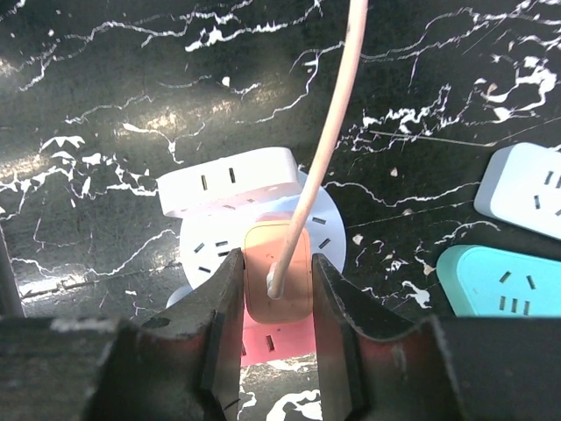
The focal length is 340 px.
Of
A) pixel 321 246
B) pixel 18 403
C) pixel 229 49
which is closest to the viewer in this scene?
pixel 18 403

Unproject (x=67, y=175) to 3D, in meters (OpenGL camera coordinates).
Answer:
(-0.157, 0.028, -0.247)

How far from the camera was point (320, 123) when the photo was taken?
0.224 m

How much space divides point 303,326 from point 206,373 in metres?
0.087

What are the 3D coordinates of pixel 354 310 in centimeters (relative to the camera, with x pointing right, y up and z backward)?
(1.7, -2.3, -8.2)

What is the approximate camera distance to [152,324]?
73mm

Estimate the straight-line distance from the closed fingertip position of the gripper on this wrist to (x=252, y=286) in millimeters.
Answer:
20

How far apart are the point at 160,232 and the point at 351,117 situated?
152mm

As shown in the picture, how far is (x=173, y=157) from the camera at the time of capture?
0.778 feet

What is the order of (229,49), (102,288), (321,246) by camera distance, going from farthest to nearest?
(102,288) > (229,49) > (321,246)

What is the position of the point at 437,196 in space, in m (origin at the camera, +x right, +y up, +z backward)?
(0.098, 0.012, -0.218)

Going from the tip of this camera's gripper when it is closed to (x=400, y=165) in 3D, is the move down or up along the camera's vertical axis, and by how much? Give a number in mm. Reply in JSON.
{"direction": "up", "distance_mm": 51}

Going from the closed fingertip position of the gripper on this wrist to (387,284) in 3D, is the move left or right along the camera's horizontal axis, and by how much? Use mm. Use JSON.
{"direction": "right", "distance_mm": 70}

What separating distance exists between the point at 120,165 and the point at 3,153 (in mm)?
93

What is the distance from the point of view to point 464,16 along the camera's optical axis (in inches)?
8.23

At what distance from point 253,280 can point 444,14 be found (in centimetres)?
20.1

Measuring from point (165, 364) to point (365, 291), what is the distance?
0.641 feet

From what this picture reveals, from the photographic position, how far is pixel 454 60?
0.694ft

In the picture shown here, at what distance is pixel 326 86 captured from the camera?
222 mm

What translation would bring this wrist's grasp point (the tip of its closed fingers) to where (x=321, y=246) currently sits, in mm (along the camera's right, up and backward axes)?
(23, 1, -50)

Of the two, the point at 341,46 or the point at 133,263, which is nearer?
the point at 341,46

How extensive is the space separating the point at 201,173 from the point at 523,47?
0.208 meters

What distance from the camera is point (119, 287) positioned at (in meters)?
0.249

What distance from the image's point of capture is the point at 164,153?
238 millimetres

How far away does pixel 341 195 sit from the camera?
22.5 centimetres

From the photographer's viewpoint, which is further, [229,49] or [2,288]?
[2,288]

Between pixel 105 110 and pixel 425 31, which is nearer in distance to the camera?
pixel 425 31
